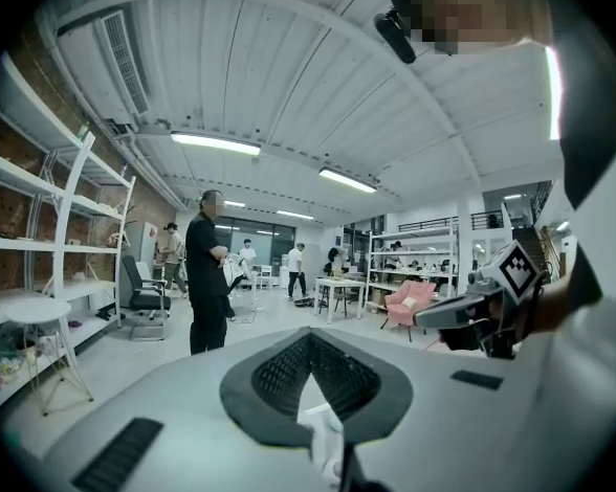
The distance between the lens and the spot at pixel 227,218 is 5.10 metres.
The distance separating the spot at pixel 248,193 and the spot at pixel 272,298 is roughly 3.03 metres.
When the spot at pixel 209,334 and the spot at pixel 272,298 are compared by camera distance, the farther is the spot at pixel 272,298.
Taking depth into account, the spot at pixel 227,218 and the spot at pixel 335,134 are 4.49 metres apart.
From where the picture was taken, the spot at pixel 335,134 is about 1.98 metres away.
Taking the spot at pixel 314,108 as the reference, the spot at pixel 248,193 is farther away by 2.60 metres.
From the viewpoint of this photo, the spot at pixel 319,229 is 6.03 metres away.
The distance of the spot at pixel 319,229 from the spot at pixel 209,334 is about 5.33 metres.
